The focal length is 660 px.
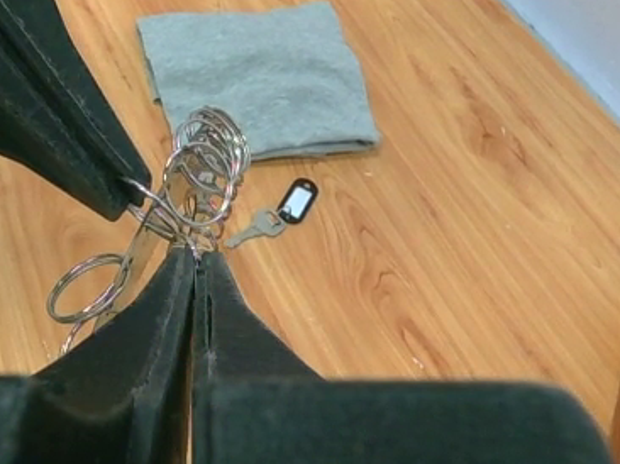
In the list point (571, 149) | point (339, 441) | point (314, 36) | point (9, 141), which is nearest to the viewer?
point (339, 441)

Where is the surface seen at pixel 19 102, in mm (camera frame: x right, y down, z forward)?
(-58, -26, 125)

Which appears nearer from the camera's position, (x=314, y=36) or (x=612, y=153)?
(x=314, y=36)

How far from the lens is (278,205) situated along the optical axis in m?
0.52

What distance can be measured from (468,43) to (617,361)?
0.35 meters

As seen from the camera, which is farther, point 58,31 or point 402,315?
point 402,315

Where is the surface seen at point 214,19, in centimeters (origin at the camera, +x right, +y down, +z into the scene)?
(-8.7, -19.4, 58.3)

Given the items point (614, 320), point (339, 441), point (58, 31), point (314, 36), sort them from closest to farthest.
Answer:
point (339, 441), point (58, 31), point (614, 320), point (314, 36)

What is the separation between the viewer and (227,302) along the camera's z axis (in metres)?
0.11

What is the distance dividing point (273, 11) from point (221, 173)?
457 mm

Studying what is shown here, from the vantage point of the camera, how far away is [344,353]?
47.2 centimetres

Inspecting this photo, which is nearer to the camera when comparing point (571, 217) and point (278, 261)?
point (278, 261)

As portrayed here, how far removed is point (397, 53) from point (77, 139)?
1.870 ft

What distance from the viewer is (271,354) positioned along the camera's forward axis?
8.9 centimetres

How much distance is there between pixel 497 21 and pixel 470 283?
0.35 meters

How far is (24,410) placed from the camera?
3.2cm

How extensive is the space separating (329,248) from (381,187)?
0.08 meters

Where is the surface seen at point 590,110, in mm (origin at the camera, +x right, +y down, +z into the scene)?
(282, -124, 699)

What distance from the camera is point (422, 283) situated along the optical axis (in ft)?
1.72

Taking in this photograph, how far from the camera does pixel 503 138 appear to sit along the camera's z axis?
640mm

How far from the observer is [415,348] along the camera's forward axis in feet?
1.61

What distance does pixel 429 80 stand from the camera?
65.6cm

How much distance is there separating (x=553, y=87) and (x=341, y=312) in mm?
376
